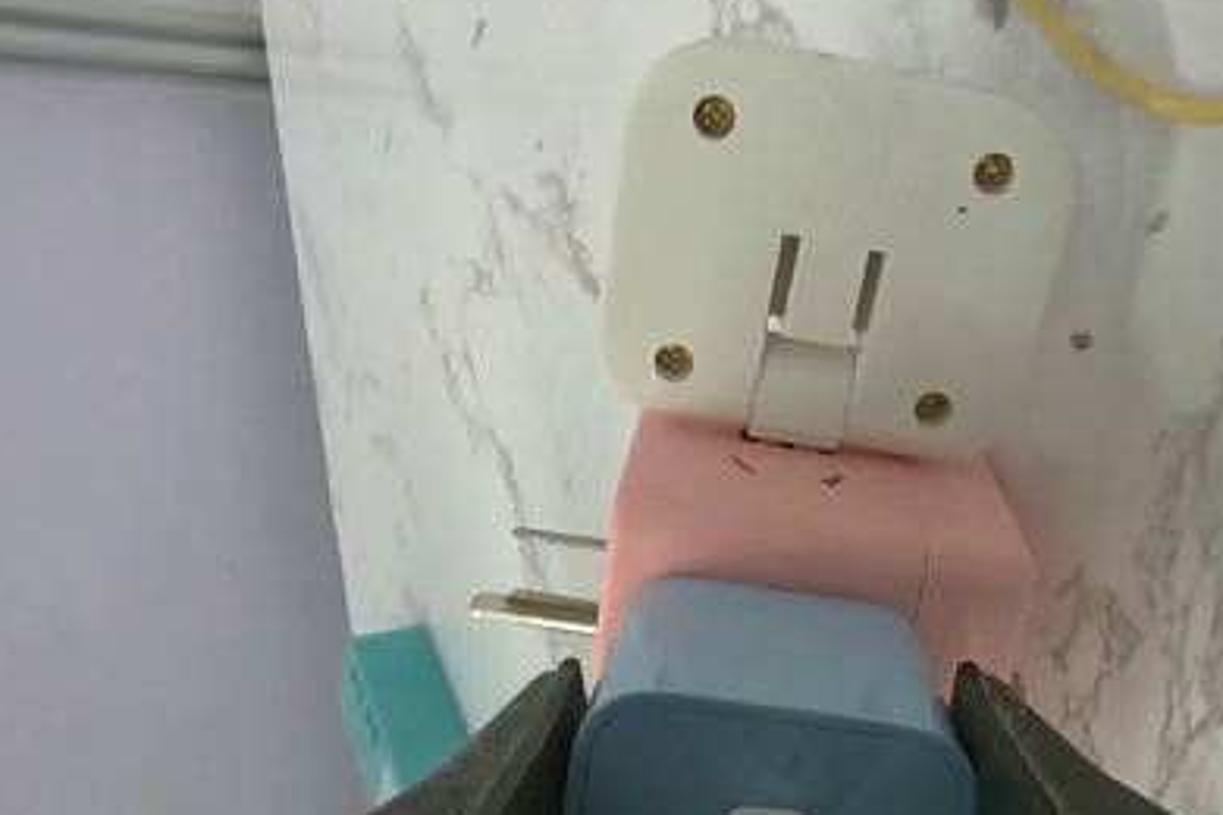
Prompt: If this photo were printed as a transparency, would the white square socket block located at x=838, y=230 appear on the right or left when viewed face-down?
Response: left

Prompt: Drag the white square socket block located at x=838, y=230 horizontally toward the nearest side edge of the frame. Which of its sides is at the back, left or right?
Response: left

